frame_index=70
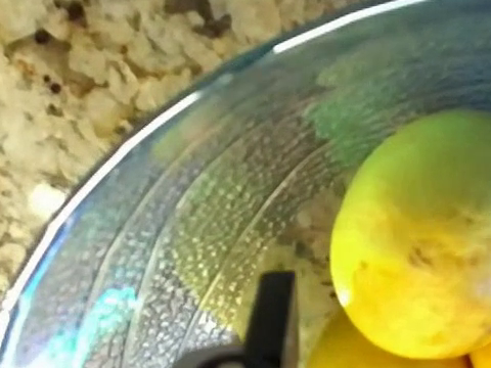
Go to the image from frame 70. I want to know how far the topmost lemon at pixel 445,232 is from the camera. 17.2 centimetres.
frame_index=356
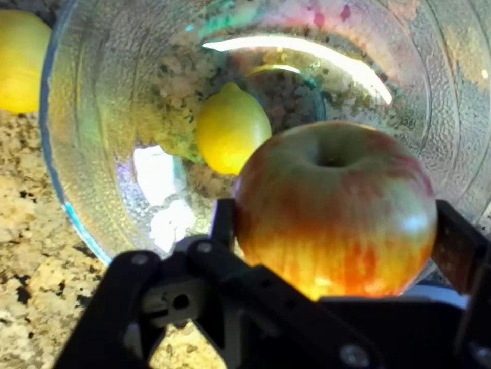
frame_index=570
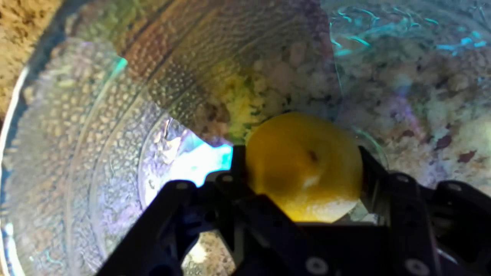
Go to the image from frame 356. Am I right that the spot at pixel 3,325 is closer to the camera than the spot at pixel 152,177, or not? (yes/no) No.
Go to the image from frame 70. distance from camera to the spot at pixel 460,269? 17.2 centimetres.
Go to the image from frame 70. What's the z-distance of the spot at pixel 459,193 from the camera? 17.2 centimetres.
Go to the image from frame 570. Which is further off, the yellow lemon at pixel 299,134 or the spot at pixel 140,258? The yellow lemon at pixel 299,134.
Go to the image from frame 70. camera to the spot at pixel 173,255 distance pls 21.2 centimetres.
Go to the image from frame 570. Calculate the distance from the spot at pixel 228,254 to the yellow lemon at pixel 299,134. 13.6 centimetres.
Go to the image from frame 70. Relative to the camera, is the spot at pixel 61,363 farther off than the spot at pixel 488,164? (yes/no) Yes.
